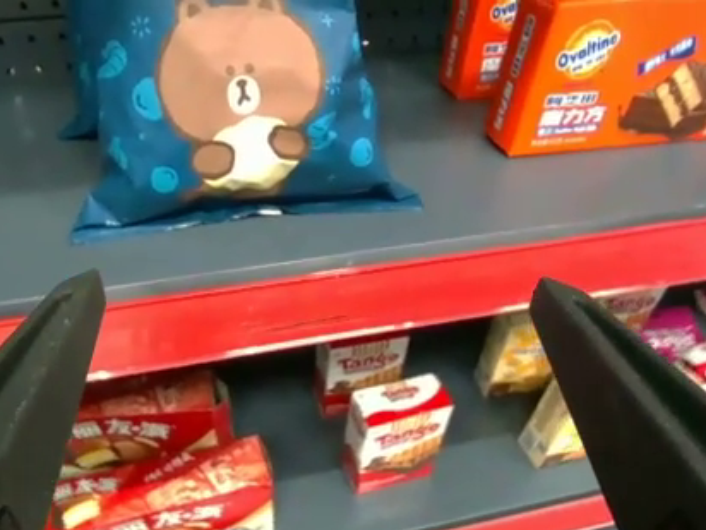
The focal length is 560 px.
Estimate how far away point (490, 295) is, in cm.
34.6
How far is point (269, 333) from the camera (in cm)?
32.4
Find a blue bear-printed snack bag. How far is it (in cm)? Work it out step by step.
Location: (237, 95)
Edges: (98, 120), (376, 120)
Size in the image = 376 − 98 = 278 px
Physical size ≈ 15.7 cm
Depth = focal length × physical size ÷ size in the image = 560 × 15.7 ÷ 278 = 31.6 cm
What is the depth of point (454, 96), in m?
0.467
